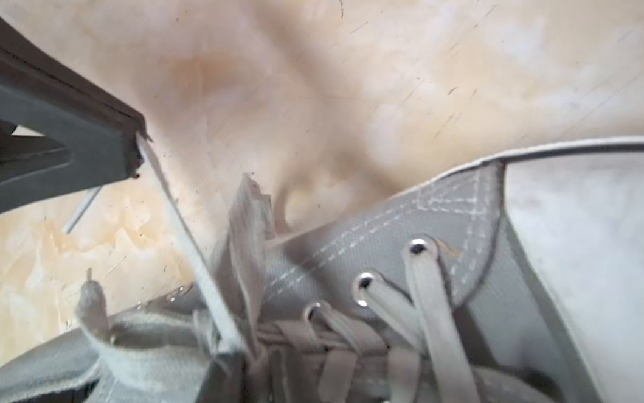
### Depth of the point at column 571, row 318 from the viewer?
4.0 in.

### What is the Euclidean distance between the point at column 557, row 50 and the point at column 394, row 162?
2.6 in.

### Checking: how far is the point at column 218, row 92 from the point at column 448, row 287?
6.0 in.

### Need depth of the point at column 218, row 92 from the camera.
8.3 in.

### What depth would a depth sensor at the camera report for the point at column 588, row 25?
6.2 in.

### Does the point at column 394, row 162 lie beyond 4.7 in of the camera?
Yes.

